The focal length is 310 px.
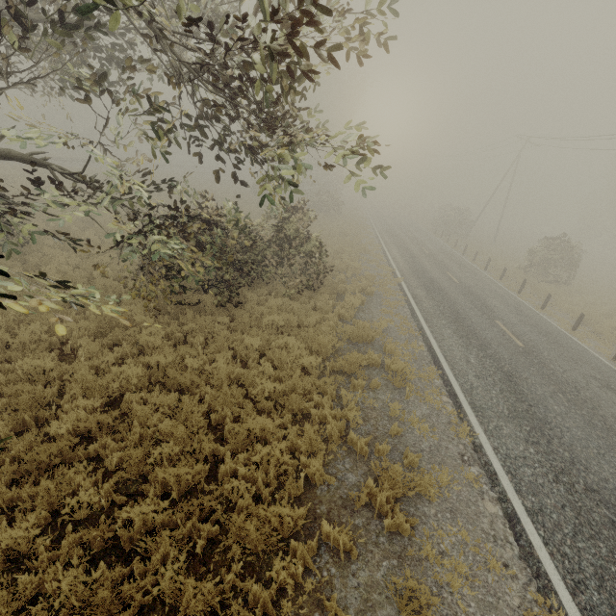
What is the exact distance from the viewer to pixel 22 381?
6223 millimetres

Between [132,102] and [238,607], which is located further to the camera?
[132,102]

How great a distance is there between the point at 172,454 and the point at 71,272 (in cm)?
837

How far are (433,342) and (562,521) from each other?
610 cm

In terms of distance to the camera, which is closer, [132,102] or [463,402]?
[132,102]

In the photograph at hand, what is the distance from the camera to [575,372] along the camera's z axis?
34.5ft

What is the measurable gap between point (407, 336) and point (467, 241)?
28857mm

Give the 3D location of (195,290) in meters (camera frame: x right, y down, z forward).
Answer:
(-4.02, -0.64, 11.05)

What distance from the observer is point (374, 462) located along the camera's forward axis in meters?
5.59

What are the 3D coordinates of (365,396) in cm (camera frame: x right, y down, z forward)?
(145, 223, 781)

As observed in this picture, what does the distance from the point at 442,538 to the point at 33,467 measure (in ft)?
21.3

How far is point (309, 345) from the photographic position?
935 cm

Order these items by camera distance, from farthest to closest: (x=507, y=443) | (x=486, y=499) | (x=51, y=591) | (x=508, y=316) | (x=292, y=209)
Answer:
(x=508, y=316) > (x=292, y=209) > (x=507, y=443) > (x=486, y=499) > (x=51, y=591)

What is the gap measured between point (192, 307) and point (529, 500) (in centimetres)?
980

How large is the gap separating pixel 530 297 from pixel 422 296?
30.3 ft

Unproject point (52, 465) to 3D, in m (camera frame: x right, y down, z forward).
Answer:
(-3.95, 2.43, 4.76)

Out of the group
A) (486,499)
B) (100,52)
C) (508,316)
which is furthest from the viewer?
(508,316)

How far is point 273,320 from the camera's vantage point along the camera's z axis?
9891 mm

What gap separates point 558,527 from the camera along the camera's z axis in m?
5.30

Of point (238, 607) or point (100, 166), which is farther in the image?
point (100, 166)

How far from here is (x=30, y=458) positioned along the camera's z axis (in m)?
4.67

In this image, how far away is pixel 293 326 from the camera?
10516 millimetres

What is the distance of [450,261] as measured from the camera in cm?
2389
